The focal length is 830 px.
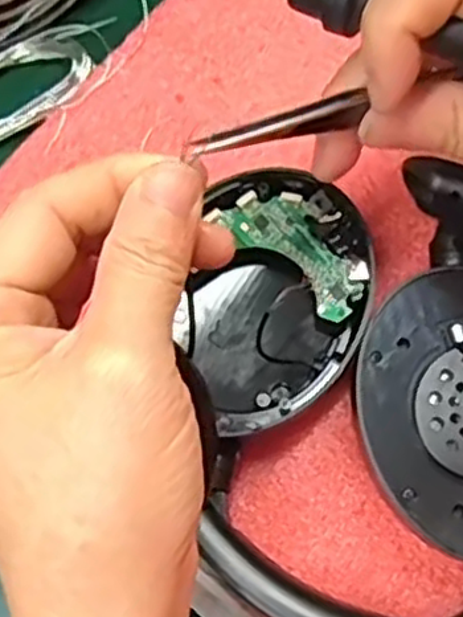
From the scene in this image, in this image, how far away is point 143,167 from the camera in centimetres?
20.4

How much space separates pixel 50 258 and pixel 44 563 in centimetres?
7.0

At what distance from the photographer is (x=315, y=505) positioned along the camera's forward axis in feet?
0.882

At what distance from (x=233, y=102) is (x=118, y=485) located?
0.184m

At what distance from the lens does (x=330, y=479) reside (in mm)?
271

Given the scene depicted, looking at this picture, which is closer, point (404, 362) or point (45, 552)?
point (45, 552)

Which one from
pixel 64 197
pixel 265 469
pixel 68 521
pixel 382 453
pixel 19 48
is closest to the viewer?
pixel 68 521

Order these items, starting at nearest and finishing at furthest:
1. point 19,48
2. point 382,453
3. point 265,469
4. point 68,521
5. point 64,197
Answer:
point 68,521 → point 64,197 → point 382,453 → point 265,469 → point 19,48

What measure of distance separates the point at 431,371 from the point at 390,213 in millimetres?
71

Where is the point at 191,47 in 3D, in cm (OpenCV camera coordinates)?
(-1.5, -9.7, 32.3)

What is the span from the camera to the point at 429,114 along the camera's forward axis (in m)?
0.224

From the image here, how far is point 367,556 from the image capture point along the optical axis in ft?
0.862

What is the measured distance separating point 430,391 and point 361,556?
0.060 meters

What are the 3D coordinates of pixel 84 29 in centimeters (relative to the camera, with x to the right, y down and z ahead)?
(-5.6, -10.5, 32.9)

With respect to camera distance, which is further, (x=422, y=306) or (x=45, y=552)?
(x=422, y=306)

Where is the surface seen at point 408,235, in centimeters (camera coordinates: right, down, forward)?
(6.3, -2.6, 29.6)

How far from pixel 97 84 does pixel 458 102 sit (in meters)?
0.151

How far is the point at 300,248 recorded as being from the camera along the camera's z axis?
280 mm

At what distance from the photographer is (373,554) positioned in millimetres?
263

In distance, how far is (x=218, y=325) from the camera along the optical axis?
28.9 cm

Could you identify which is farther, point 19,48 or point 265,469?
point 19,48

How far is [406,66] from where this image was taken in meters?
0.205

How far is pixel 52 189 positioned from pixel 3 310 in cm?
3.2
